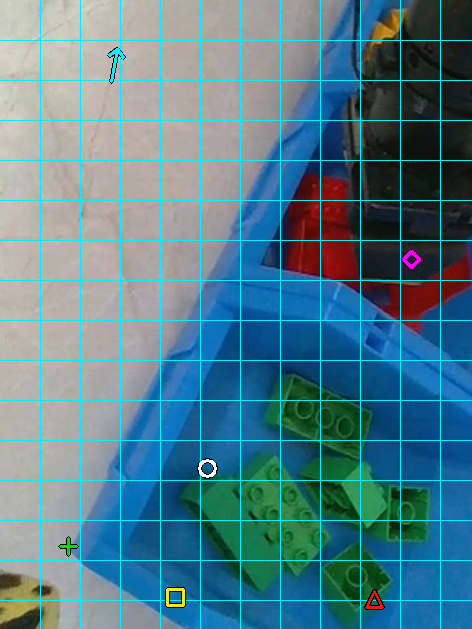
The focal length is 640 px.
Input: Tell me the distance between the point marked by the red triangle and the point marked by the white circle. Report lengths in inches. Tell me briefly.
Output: They're about 5.1 inches apart.
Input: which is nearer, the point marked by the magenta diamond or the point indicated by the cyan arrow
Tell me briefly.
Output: That would be the point marked by the magenta diamond.
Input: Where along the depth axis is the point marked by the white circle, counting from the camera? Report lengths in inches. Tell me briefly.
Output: About 15.3 inches.
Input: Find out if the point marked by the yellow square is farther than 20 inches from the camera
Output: No.
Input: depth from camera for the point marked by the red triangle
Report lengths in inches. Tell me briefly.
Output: I'd estimate 15.7 inches.
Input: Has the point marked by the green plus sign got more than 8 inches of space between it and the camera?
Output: Yes.
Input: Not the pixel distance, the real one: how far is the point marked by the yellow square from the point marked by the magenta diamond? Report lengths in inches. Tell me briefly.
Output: 7.4 inches or so.
